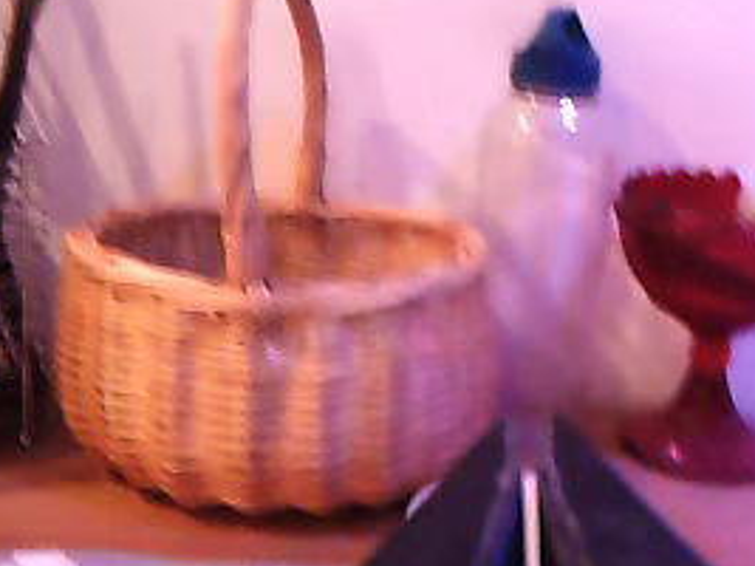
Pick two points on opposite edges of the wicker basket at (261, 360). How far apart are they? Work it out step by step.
Actual size ≈ 19.3 cm
Edge pixels: (63, 408), (357, 207)
Size in the image = √((357 - 63)² + (408 - 207)²) = 356 px
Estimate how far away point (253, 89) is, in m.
0.725
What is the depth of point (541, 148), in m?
0.730
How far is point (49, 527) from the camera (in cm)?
58.5
